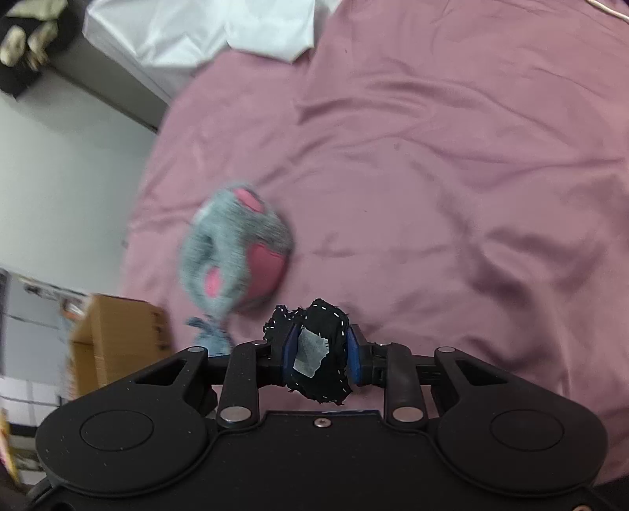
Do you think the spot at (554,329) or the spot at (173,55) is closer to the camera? the spot at (554,329)
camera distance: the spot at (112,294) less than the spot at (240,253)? nope
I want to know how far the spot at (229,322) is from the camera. 24.7 cm
